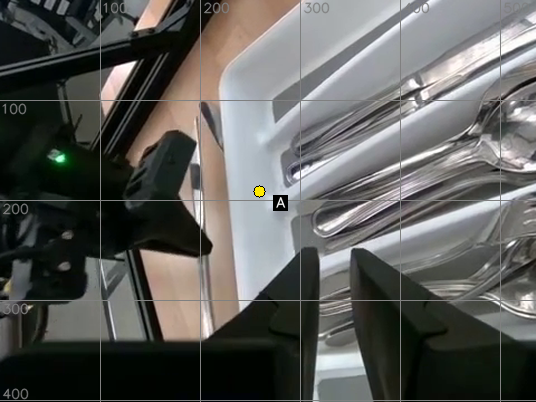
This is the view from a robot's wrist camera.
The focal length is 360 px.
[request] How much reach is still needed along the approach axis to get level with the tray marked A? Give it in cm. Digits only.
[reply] 18.1
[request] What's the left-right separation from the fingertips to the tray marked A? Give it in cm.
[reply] left: 4.6
